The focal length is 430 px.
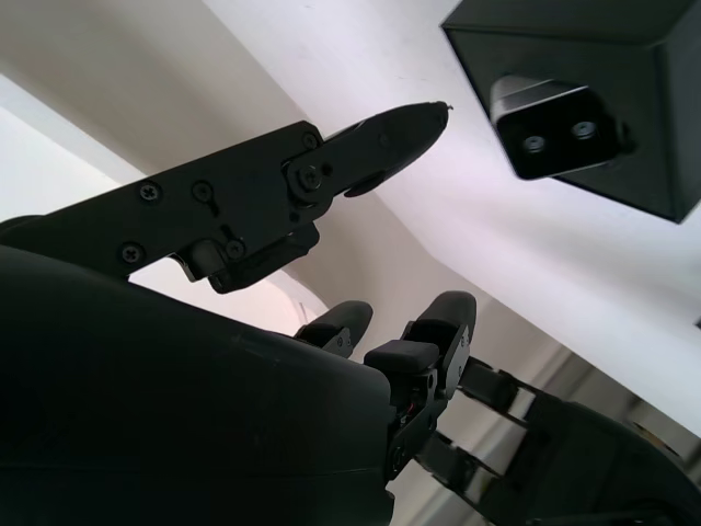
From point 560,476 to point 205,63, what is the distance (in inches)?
34.64

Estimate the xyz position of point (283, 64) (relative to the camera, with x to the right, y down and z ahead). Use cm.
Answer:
(-9.9, -25.7, 55.2)

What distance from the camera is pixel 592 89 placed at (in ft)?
0.448

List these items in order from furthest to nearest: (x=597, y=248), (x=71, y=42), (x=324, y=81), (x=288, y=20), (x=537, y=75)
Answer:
(x=71, y=42) > (x=324, y=81) > (x=288, y=20) > (x=597, y=248) > (x=537, y=75)

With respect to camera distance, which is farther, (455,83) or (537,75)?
(455,83)

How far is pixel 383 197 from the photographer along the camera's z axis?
0.830 m

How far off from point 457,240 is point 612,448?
0.469 meters

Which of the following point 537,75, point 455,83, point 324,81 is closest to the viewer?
point 537,75

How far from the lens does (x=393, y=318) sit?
4.559 feet

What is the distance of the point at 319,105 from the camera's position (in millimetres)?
592

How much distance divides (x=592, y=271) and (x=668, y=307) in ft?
0.215

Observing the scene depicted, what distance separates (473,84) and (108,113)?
34.60 inches

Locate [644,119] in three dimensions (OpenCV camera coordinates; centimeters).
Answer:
(8.7, -4.4, 13.1)

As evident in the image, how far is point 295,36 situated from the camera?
16.98 inches

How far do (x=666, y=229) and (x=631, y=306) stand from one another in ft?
0.530

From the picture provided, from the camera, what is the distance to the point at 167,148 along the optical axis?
3.044 feet

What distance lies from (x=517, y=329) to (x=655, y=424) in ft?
2.267

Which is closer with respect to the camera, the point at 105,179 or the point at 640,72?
the point at 640,72

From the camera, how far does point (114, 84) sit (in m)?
0.825

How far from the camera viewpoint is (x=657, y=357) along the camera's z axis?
17.72 inches

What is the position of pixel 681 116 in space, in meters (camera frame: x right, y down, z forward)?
(0.095, -0.043, 0.126)

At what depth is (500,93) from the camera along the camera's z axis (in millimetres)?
165

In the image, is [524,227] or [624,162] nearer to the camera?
[624,162]
